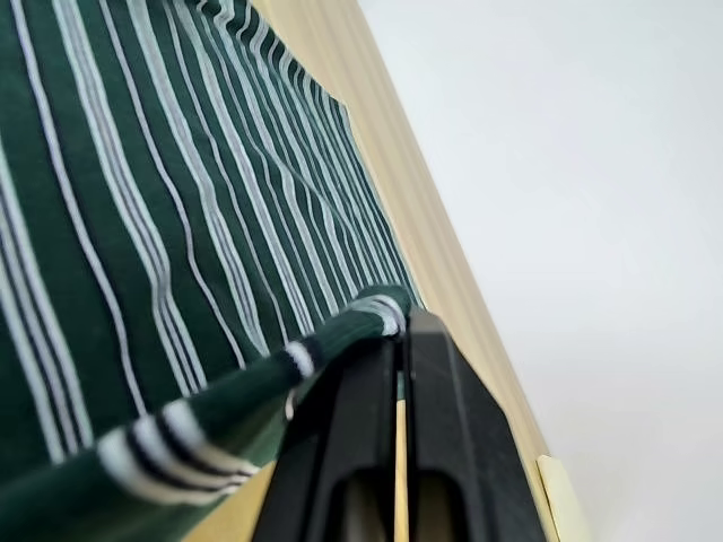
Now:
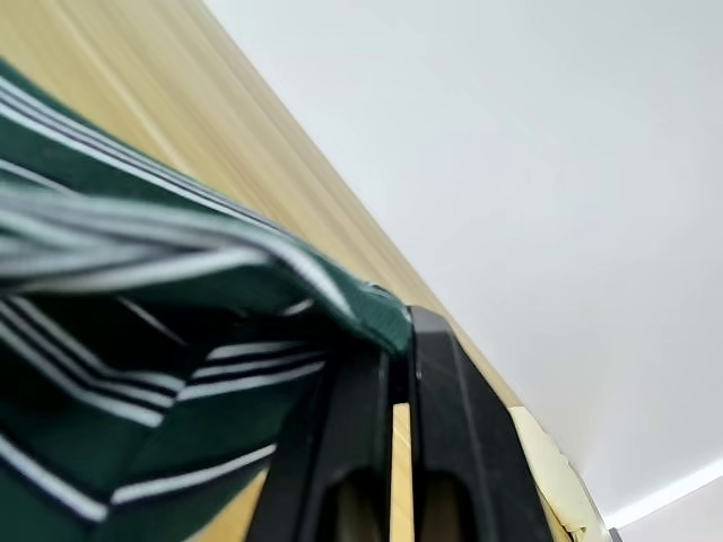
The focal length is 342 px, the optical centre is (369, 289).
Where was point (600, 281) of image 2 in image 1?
[664, 368]
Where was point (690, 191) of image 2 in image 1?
out of view
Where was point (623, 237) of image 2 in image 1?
[695, 335]
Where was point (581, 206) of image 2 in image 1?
[662, 297]
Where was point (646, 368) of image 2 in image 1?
[689, 463]
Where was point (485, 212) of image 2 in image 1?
[572, 279]
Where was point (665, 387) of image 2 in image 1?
[703, 488]
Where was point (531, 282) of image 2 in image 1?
[599, 351]
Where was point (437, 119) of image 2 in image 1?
[551, 194]
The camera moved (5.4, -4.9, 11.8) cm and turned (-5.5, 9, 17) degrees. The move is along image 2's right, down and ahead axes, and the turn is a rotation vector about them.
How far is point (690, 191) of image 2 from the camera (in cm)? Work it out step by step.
Same point in image 1: out of view, so can't triangulate
Depth ≈ 47.7 cm
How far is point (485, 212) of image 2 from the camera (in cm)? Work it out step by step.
Same point in image 1: (572, 279)
Lens distortion: small
Corrected for the turn = (572, 279) rotated by (5.5, -9, -17) degrees = (493, 200)
Disparity in y = 200 - 212 = -12 px
Pixels from centre = 200 - 289 = -89 px
Depth = (focal length × move down - pixels from centre × move ahead) / disparity = (342 × (-4.9) - (-89) × 11.8) / (-12) = (-1675.8 - (-1050.2)) / (-12) = -625.6 / (-12) = 52.1 cm
